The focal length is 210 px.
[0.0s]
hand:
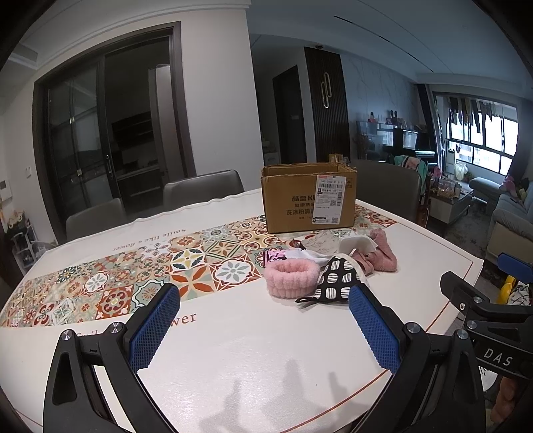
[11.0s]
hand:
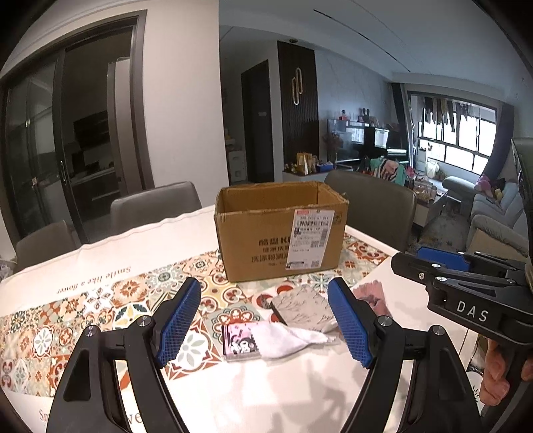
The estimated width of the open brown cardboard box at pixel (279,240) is 9.1 in.
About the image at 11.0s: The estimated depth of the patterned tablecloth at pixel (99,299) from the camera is 13.1 in.
